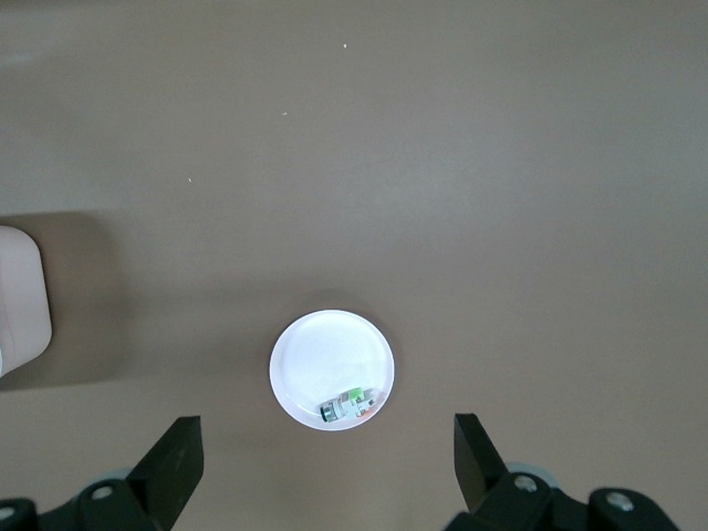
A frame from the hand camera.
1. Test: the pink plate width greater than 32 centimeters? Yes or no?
no
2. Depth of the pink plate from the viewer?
Estimated at 64.3 centimeters.
